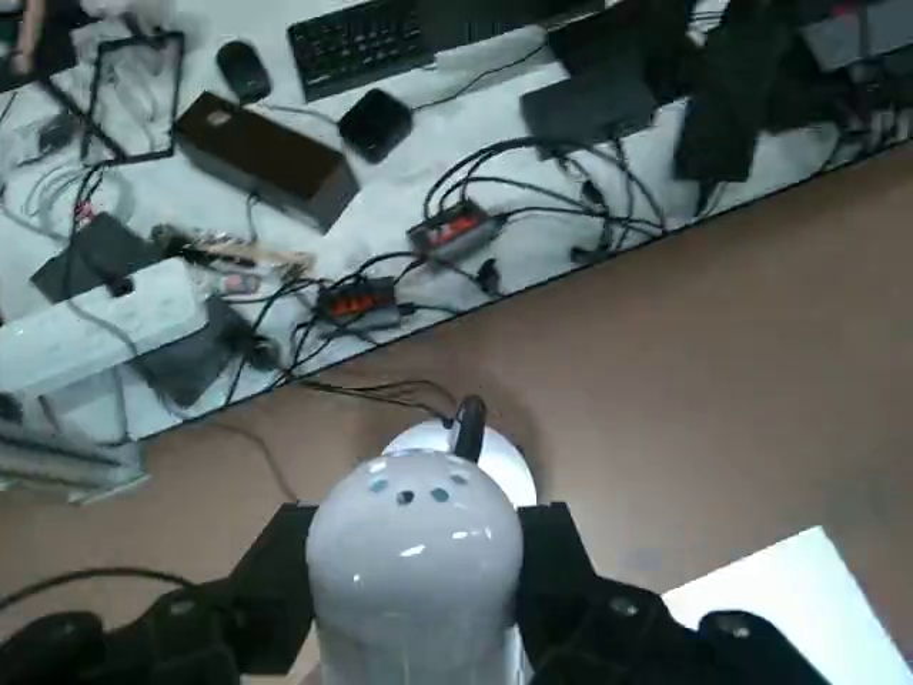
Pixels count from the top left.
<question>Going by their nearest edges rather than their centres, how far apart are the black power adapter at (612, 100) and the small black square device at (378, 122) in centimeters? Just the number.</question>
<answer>13.5</answer>
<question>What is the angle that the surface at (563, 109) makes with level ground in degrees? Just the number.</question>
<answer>4</answer>
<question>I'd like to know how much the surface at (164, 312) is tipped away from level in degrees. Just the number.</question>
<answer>3</answer>
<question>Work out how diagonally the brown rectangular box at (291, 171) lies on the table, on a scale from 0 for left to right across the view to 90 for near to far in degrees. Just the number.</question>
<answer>31</answer>
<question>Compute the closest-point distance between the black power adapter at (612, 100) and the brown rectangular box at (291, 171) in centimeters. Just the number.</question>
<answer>21.9</answer>
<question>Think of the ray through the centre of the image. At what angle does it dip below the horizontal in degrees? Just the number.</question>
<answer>69</answer>
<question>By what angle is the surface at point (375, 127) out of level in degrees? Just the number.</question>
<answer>3</answer>
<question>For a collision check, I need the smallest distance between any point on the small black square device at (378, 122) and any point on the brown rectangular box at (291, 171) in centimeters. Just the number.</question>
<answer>3.3</answer>
